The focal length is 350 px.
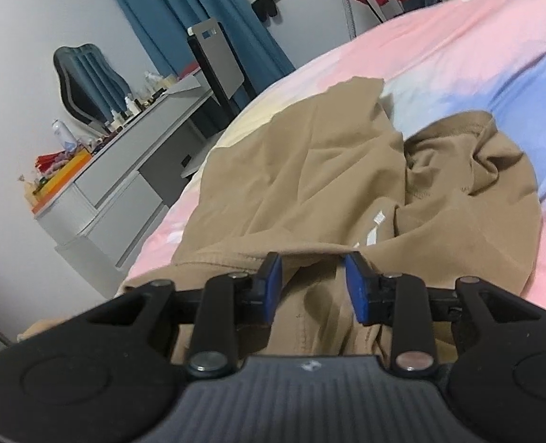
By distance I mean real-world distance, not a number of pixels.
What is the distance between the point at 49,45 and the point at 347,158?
1.89 m

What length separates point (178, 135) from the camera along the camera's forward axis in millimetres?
2033

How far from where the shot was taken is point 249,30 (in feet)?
5.42

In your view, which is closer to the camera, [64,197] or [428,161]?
[428,161]

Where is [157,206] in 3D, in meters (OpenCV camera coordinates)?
(-0.480, -0.054, 1.409)

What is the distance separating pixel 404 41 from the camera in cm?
47.8

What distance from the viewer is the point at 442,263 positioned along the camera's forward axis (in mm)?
147

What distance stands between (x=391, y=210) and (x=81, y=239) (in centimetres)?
126.5

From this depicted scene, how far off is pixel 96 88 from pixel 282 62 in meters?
1.03

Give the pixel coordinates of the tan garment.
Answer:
[307,167]

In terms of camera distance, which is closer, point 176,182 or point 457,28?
point 457,28

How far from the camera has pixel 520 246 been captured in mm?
149

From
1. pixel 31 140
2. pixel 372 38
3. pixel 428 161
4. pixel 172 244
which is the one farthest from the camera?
pixel 31 140

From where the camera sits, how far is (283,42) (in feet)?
5.76

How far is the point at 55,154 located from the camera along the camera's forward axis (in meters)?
1.35

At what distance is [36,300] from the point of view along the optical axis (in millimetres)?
1212

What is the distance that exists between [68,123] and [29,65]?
1.253 feet

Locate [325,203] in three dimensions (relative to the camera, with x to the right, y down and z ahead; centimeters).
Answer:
(3.3, -1.1, 21.7)
